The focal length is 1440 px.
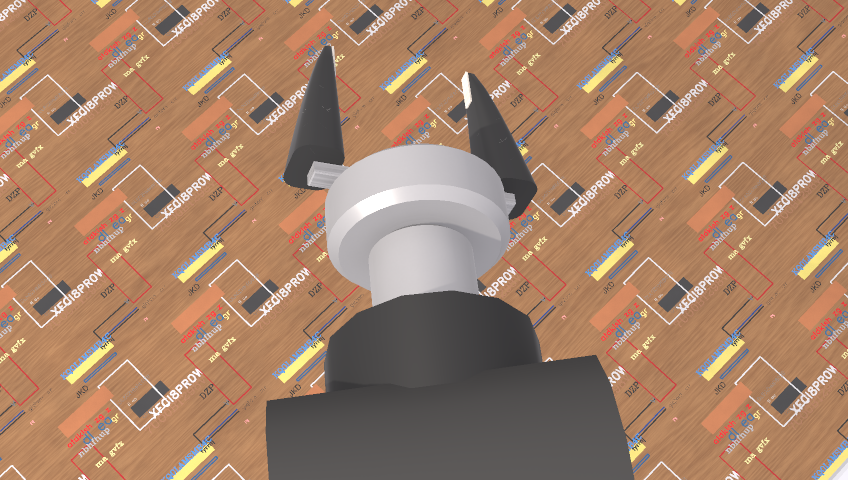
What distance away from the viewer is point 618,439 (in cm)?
45.0

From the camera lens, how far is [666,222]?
1.62m

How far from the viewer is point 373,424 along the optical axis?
18.10 inches

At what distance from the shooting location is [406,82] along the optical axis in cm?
167.8

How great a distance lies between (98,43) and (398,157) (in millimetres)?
1226

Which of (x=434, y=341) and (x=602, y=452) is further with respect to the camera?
(x=434, y=341)

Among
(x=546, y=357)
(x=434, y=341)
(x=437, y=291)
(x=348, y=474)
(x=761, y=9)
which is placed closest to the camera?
(x=348, y=474)

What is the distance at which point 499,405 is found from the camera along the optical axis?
1.516 feet

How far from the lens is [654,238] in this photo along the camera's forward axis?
1.61 metres

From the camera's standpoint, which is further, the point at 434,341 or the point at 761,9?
the point at 761,9

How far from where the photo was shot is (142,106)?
65.60 inches

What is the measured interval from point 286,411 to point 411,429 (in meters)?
0.04

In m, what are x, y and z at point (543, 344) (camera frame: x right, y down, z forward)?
(0.130, 0.114, 1.571)

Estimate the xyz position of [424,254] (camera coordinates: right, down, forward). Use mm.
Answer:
(0, 5, 534)

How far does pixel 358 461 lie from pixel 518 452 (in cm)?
5.0

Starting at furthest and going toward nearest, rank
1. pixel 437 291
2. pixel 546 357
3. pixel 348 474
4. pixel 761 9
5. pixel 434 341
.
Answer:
1. pixel 761 9
2. pixel 546 357
3. pixel 437 291
4. pixel 434 341
5. pixel 348 474

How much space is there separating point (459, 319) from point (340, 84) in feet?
3.95

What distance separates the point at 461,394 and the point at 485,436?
21 mm

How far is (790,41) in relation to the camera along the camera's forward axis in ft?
5.57

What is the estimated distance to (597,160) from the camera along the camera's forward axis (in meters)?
1.65

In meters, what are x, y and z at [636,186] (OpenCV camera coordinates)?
(0.241, -0.061, 1.634)

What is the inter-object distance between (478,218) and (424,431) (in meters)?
0.12

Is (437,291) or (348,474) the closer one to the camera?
(348,474)
